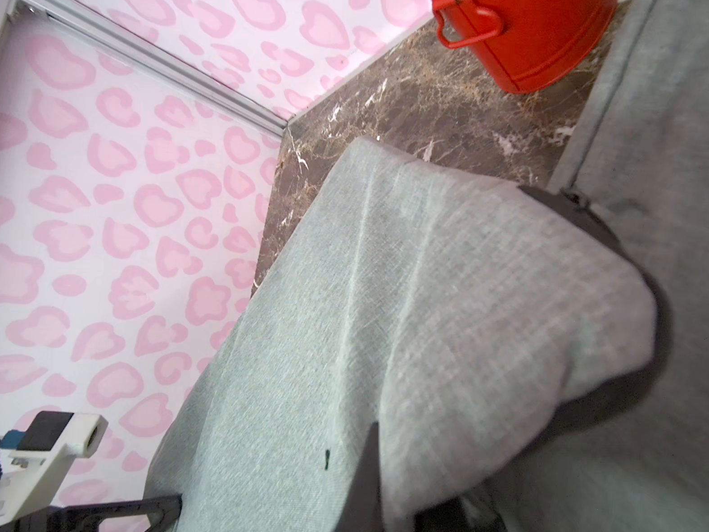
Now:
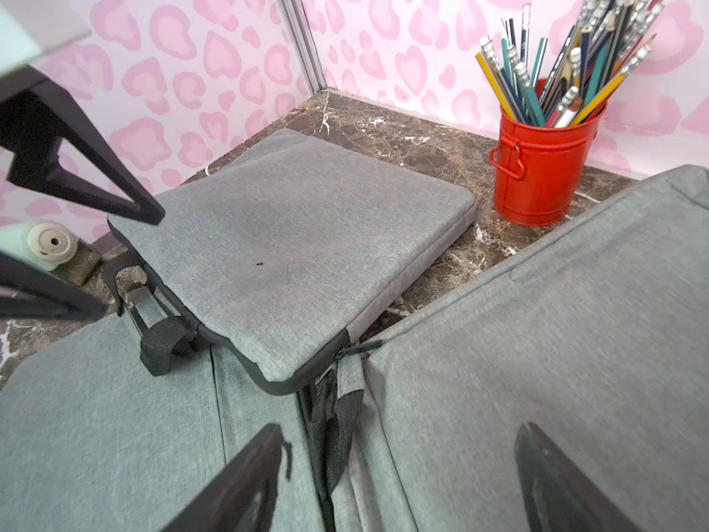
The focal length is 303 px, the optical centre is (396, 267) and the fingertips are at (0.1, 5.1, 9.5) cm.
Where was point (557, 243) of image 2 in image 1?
[630, 72]
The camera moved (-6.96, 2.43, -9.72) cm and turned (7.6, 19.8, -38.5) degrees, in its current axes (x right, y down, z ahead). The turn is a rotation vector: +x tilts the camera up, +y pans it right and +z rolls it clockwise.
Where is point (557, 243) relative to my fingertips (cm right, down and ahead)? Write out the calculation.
Same point in image 1: (630, 72)
Lens distortion: small, but non-square pixels can throw off triangulation
Estimated depth: about 26.8 cm
Right of the camera = (x - centre x) * depth / focal length = (557 - 396) * 26.8 / 303 = 14.2 cm
Down from the camera = (y - centre y) * depth / focal length = (243 - 267) * 26.8 / 303 = -2.1 cm
From the fingertips = (right, down, depth) - fingertips = (14.2, -2.1, 26.8) - (0.1, 5.1, 9.5) = (14.1, -7.2, 17.3) cm
Between the fingers? no
